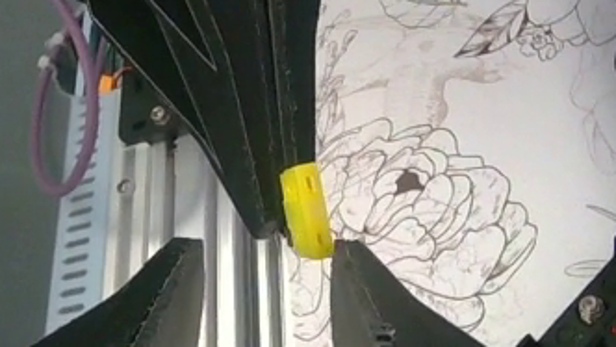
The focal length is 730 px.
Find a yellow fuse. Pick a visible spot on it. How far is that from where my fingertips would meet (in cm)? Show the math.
Where the fingertips would meet: at (246, 254), depth ~ 14.9 cm
Yellow fuse: at (303, 199), depth ~ 15.0 cm
Ahead = object depth - fingertip depth = 15.0 - 14.9 = 0.1 cm
Right of the fingertips ~ 1.1 cm
Down from the fingertips ~ -1.1 cm
Total distance = sqrt(ahead**2 + right**2 + down**2) = sqrt(0.1**2 + 1.1**2 + (-1.1)**2) = 1.6 cm
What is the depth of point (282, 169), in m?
0.159
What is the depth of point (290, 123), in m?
0.157
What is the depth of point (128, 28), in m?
0.184
